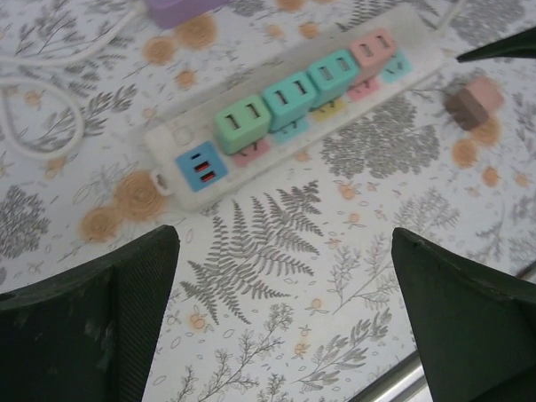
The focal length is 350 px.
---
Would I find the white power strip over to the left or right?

right

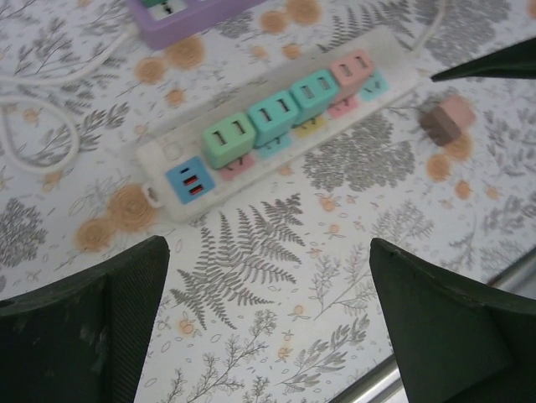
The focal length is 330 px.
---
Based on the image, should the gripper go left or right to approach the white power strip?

right

